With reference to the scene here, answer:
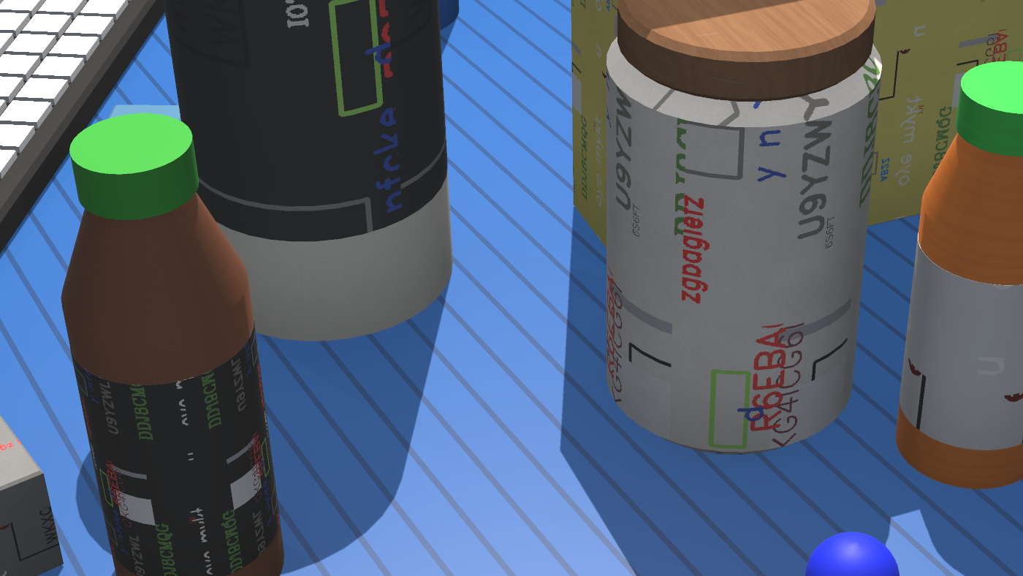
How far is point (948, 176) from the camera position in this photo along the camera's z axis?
514 millimetres

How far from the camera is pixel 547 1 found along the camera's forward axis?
83.7 centimetres

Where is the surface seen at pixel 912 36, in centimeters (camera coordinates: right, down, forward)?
(13.7, -8.6, 63.6)

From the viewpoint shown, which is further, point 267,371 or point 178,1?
point 267,371

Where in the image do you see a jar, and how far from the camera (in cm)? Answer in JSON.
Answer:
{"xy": [737, 215], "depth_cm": 51.6}

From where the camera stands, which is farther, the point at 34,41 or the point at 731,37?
the point at 34,41

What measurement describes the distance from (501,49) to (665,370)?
281 mm

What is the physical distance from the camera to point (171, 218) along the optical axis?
459mm

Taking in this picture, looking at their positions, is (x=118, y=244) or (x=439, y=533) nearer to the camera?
(x=118, y=244)

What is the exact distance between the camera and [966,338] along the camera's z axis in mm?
526

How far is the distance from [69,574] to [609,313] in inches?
7.03

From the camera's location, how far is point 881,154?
659 mm

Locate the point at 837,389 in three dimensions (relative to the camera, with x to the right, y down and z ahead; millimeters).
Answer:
(99, 31, 568)

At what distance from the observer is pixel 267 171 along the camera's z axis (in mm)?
591

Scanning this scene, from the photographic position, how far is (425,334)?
628 millimetres

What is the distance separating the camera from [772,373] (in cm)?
54.7

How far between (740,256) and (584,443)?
8.9 centimetres

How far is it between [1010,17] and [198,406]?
0.33 m
